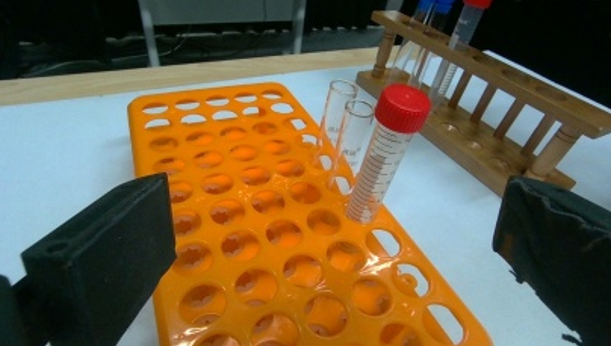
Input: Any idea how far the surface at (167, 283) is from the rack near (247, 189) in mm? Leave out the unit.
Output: 65
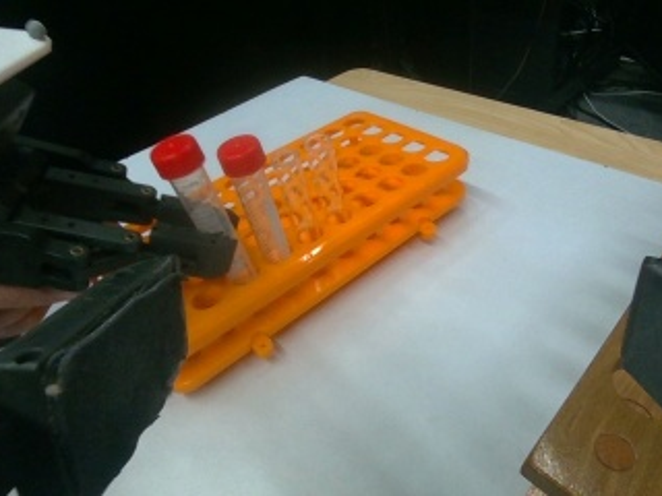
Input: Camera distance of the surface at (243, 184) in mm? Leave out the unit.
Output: 215
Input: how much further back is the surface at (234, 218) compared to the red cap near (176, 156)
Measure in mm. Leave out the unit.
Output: 55
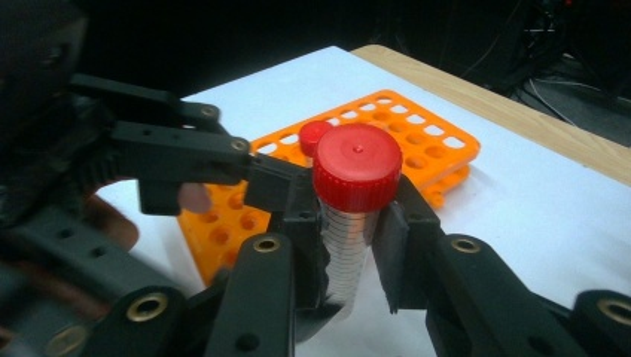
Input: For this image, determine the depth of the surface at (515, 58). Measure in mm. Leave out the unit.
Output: 1438
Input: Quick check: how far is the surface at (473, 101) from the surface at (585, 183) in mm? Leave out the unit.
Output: 186
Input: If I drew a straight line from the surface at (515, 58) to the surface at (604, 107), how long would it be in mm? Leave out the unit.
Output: 465
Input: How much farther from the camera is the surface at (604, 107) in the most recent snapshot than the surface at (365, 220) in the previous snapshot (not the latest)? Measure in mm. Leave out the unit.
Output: 1179
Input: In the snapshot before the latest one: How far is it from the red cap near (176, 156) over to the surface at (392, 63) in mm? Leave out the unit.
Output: 1506
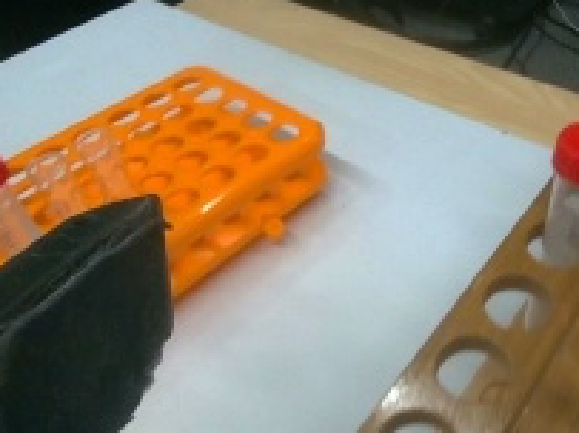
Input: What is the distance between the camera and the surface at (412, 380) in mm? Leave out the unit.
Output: 183
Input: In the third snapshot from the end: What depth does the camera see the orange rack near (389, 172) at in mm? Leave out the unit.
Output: 304
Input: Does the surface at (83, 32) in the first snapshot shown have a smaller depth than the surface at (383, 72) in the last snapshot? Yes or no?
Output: No.
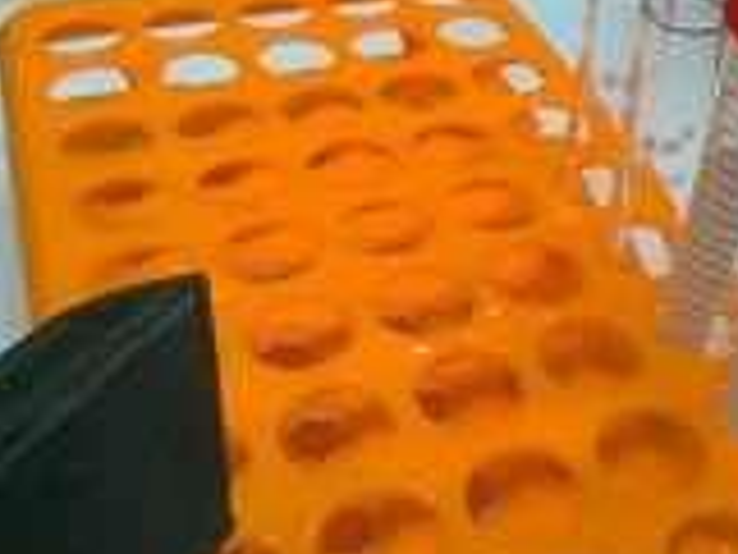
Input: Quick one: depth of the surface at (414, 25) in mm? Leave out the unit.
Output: 258
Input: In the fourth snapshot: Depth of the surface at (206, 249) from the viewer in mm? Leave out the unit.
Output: 331
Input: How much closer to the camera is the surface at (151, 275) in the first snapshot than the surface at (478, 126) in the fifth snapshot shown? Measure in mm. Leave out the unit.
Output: 148
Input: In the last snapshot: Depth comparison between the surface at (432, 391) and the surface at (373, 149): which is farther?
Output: surface at (373, 149)
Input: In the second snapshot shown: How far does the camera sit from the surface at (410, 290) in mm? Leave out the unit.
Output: 286
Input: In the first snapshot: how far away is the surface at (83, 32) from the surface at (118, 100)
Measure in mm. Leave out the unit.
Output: 1405
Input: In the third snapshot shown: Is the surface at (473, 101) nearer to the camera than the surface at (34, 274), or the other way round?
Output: surface at (34, 274)
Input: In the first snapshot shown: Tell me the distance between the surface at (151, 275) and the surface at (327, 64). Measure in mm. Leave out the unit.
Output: 469
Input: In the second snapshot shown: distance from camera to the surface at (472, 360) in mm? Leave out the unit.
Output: 240
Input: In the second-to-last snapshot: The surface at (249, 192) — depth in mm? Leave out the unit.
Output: 324
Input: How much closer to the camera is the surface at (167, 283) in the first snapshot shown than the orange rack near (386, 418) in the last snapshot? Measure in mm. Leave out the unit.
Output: 28
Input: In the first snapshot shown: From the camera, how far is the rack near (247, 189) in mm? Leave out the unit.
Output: 183
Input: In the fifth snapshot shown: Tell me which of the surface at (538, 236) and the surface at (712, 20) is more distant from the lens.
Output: surface at (538, 236)
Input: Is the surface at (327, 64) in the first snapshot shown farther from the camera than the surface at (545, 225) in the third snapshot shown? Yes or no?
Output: Yes.
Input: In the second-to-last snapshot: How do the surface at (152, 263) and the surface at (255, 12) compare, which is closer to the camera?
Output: surface at (152, 263)
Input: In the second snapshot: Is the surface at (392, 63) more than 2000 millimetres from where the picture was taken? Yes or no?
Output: No.
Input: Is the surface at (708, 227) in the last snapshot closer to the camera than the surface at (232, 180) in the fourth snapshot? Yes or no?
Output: Yes.
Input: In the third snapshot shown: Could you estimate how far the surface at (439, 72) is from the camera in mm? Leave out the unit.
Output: 512
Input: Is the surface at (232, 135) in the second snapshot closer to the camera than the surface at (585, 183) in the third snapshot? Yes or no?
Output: No.
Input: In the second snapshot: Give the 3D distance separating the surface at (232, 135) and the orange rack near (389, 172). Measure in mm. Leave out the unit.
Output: 257
